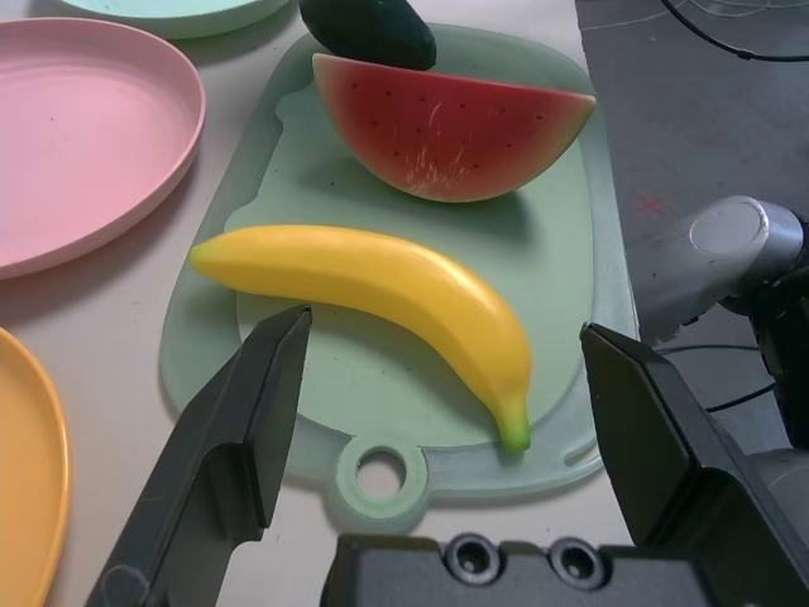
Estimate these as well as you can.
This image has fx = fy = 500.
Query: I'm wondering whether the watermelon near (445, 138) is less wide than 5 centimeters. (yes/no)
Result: no
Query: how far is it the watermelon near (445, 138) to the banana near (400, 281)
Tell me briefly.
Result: As the crow flies, the watermelon near (445, 138) to the banana near (400, 281) is 8.5 centimeters.
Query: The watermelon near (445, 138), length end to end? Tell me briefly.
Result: Measured along its longest side, the watermelon near (445, 138) is about 12.1 centimeters.
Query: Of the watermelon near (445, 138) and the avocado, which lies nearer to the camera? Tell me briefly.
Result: Of the watermelon near (445, 138) and the avocado, the camera is closer to the watermelon.
